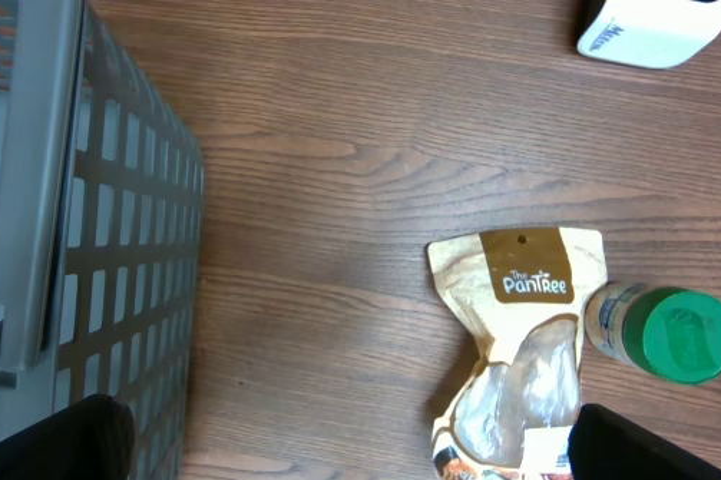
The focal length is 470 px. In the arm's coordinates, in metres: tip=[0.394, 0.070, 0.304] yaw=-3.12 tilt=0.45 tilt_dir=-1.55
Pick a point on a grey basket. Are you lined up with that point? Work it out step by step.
Grey basket: at (45, 164)
Where the gripper would land: (345, 294)
Error right in the image: about -0.083 m
Error up in the image: about 0.059 m
Image right, in the arm's axes = (cos(yaw), sin(yaw)) = (cos(-3.12), sin(-3.12)) = (-1.000, -0.022)
Image up, in the arm's axes = (-sin(yaw), cos(yaw)) = (0.022, -1.000)
Move = error right * image right + error up * image up = -0.083 * (-1.000, -0.022) + 0.059 * (0.022, -1.000) = (0.084, -0.057) m
Goal = tip + move = (0.394, 0.070) + (0.084, -0.057) = (0.478, 0.013) m
Length of the move = sqrt(0.084^2 + (-0.057)^2) = 0.102 m
Lined up (within 0.02 m)? 0.102 >= 0.02, so no
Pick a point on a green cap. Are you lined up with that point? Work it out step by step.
Green cap: at (681, 327)
Where the gripper would land: (345, 294)
Error right in the image: about 0.234 m
Error up in the image: about -0.013 m
Image right, in the arm's axes = (cos(yaw), sin(yaw)) = (cos(-3.12), sin(-3.12)) = (-1.000, -0.022)
Image up, in the arm's axes = (-sin(yaw), cos(yaw)) = (0.022, -1.000)
Move = error right * image right + error up * image up = 0.234 * (-1.000, -0.022) + (-0.013) * (0.022, -1.000) = (-0.234, 0.008) m
Goal = tip + move = (0.394, 0.070) + (-0.234, 0.008) = (0.160, 0.078) m
Length of the move = sqrt((-0.234)^2 + 0.008^2) = 0.234 m
Lined up (within 0.02 m)? 0.234 >= 0.02, so no
